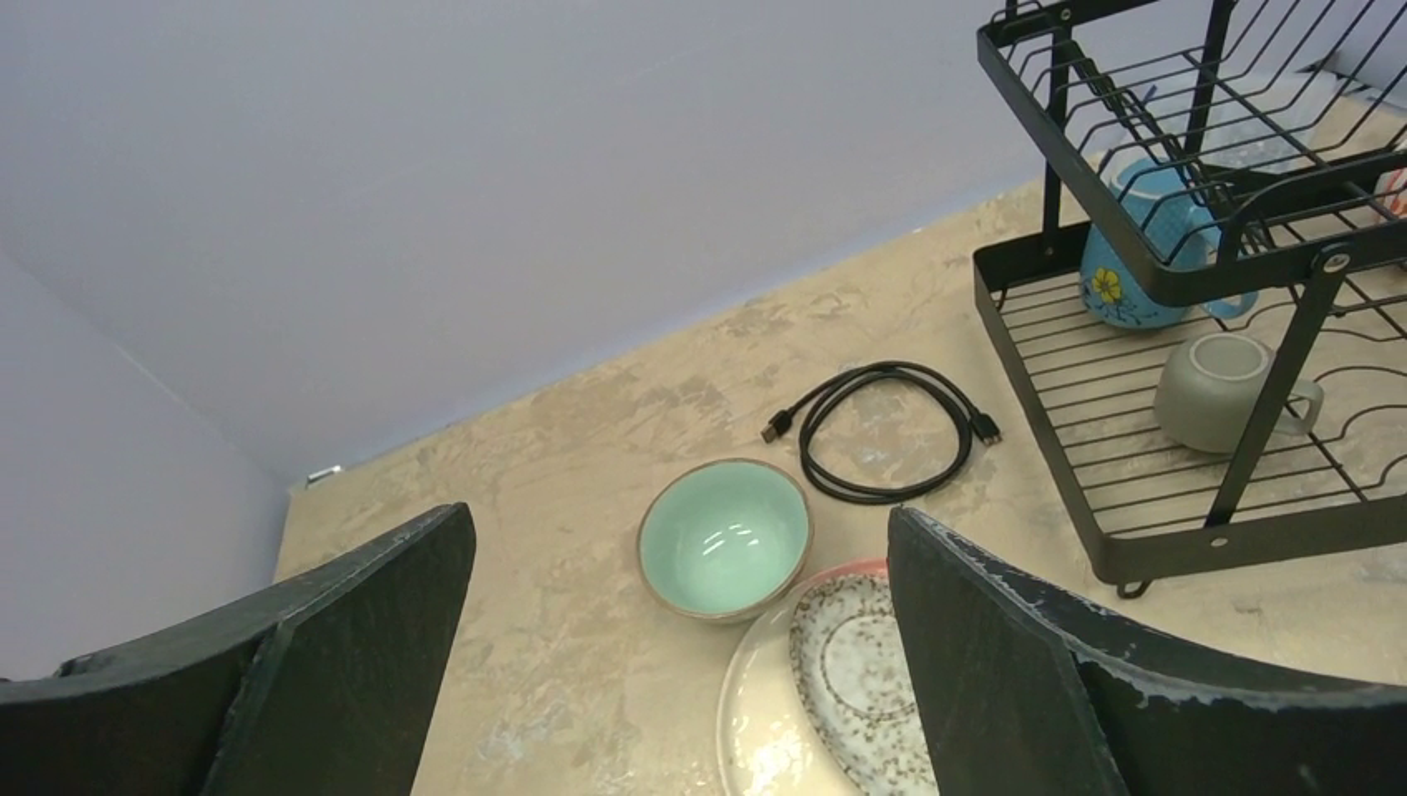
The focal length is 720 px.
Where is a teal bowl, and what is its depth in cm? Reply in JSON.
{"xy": [725, 526], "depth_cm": 50.8}
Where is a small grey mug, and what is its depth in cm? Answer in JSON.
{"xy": [1218, 364], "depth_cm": 42.9}
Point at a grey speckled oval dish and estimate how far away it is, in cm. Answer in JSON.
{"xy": [847, 647], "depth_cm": 44.3}
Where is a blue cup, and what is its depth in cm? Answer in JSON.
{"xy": [1120, 305], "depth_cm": 52.2}
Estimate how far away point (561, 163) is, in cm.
61.1
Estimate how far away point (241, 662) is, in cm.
7.5
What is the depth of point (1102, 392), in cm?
52.1
